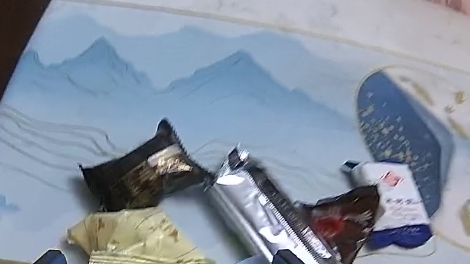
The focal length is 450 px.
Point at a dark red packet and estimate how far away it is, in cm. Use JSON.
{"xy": [344, 224], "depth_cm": 29.2}
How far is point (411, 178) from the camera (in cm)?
34.1
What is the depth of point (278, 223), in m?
0.29
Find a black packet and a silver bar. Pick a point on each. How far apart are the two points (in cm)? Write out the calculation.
Black packet: pixel (142, 171), depth: about 28.4 cm
Silver bar: pixel (265, 210), depth: about 29.2 cm
Offset in the image plane: about 8.5 cm
Depth offset = 29.2 - 28.4 = 0.8 cm
Distance = sqrt(offset in the image plane^2 + depth offset^2) = sqrt(8.5^2 + 0.8^2) = 8.5 cm
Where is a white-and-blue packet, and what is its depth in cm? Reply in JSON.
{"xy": [392, 210], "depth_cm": 31.3}
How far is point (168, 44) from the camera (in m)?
0.42
